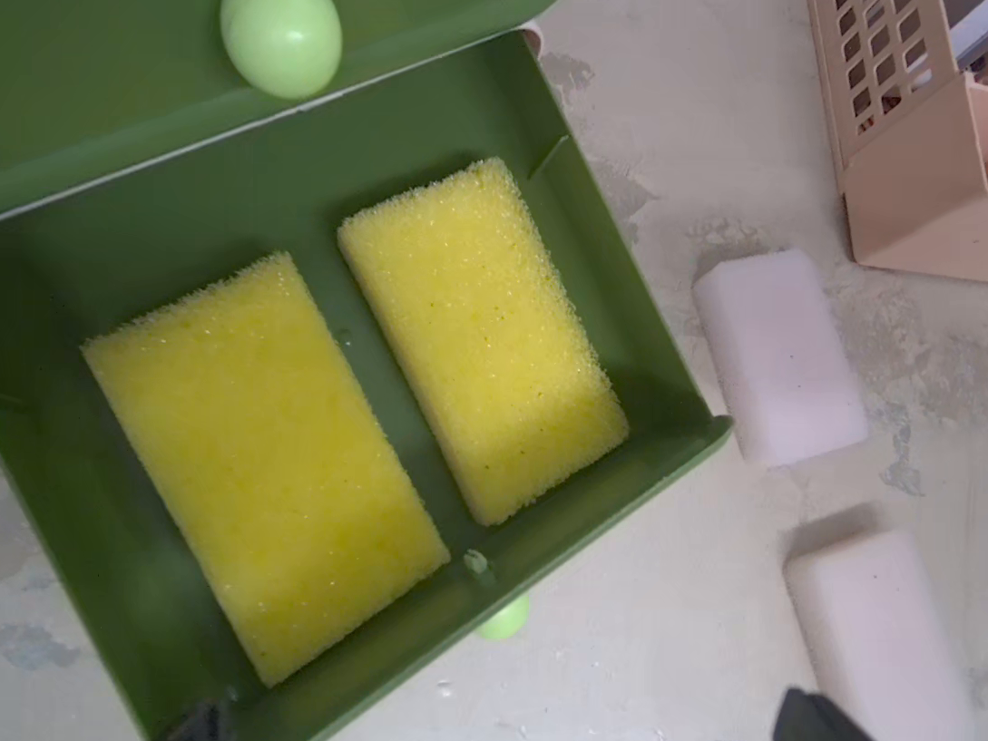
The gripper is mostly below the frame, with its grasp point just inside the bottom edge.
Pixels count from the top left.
Still short of the yellow sponge seen at 238,401 after the jaws advance 15 centimeters straight ahead? Reply YES or NO.
NO.
What side-to-side motion aligns the claw with the yellow sponge seen at 238,401?
Left: 8.8 centimeters.
